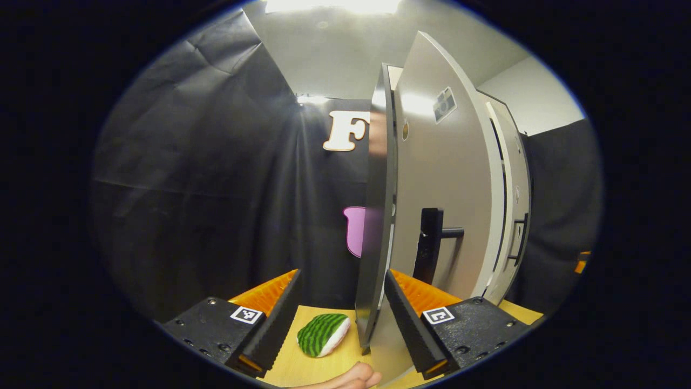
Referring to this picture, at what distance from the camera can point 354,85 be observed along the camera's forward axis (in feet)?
3.194

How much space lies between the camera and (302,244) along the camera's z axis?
2.978 ft

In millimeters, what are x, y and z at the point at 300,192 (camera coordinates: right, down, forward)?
(-238, -29, 909)

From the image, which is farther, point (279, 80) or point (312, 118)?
point (312, 118)

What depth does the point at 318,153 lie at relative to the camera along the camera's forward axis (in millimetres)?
932

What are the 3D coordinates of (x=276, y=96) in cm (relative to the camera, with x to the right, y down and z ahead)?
(-29.8, -49.6, 59.0)

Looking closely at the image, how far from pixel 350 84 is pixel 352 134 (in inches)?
19.34

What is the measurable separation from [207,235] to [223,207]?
9.7 centimetres

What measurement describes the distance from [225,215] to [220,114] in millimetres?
293

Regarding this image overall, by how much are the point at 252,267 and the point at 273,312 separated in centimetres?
54.0

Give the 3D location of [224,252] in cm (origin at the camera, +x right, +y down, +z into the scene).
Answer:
(-31.0, 16.1, 34.8)

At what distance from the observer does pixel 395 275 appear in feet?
0.422

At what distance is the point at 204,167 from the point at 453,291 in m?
0.498

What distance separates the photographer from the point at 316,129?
0.958 meters

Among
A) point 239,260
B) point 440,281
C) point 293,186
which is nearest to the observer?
point 440,281

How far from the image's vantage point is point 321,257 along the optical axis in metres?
0.912

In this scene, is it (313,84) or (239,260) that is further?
(313,84)

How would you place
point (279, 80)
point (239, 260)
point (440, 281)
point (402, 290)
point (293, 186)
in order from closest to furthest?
1. point (402, 290)
2. point (440, 281)
3. point (239, 260)
4. point (279, 80)
5. point (293, 186)

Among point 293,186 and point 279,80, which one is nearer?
point 279,80

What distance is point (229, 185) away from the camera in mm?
383

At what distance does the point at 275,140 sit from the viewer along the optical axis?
2.150ft

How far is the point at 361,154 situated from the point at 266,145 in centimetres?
51.4

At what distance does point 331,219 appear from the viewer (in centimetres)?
91.5
